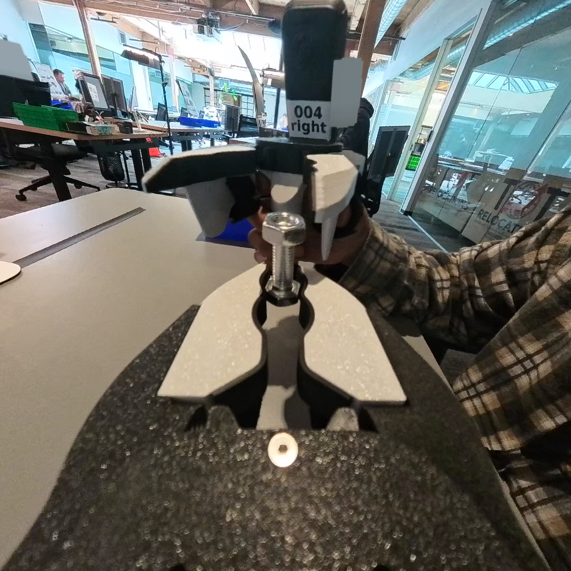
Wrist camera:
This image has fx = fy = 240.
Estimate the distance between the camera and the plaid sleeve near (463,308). 30.8cm
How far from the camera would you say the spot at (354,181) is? 12.5cm
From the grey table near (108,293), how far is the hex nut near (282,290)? 31.7cm
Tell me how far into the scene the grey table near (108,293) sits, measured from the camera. 32.2cm
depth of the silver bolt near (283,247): 10.0cm
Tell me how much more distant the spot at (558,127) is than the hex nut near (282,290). 168.4cm
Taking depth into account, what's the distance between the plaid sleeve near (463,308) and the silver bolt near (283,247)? 31.4cm
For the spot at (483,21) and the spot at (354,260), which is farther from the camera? the spot at (483,21)
